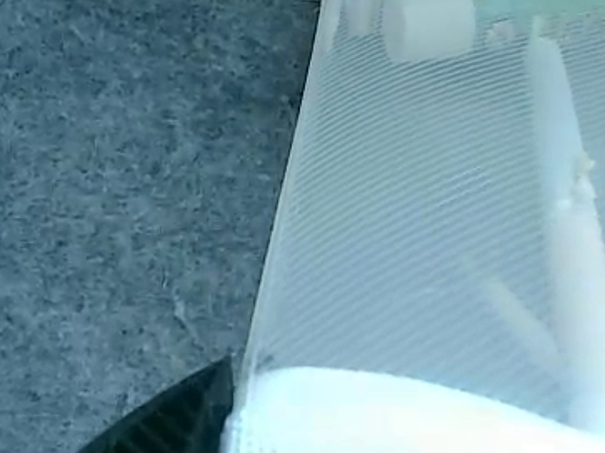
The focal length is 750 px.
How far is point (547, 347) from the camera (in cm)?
23.6
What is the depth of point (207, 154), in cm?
25.8
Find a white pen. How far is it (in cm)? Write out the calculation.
Position in the image: (577, 257)
Endpoints: (544, 239), (600, 231)
Apparent span = √((600 - 544)² + (239 - 231)²) = 57 px
Physical span ≈ 1.8 cm
Depth = focal length · physical span / apparent span = 750 · 1.8 / 57 = 23.7 cm
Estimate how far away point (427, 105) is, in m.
0.243
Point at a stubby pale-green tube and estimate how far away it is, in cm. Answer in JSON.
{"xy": [510, 10], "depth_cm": 24.1}
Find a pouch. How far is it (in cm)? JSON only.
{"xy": [460, 192], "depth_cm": 24.1}
